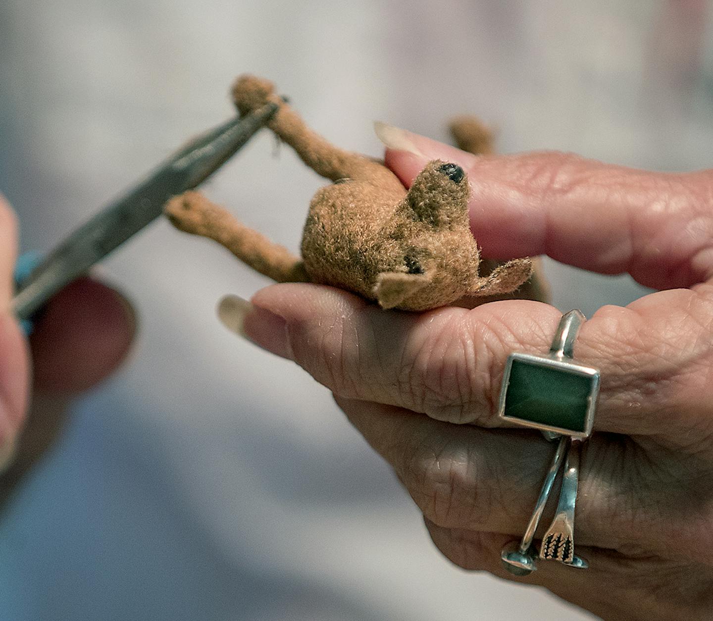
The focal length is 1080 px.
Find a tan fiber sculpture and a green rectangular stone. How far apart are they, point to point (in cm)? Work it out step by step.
Tan fiber sculpture: pixel (365, 224), depth ~ 16.3 cm
Green rectangular stone: pixel (548, 395), depth ~ 15.8 cm
Offset across the image ~ 3.7 cm
Depth offset = 16.3 - 15.8 = 0.5 cm
Total distance = sqrt(offset across the image**2 + depth offset**2) = sqrt(3.7**2 + 0.5**2) = 3.7 cm
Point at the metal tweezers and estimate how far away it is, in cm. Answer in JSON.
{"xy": [134, 210], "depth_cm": 19.8}
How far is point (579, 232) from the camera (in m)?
0.189
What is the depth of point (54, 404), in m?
0.295
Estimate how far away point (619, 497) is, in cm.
17.2
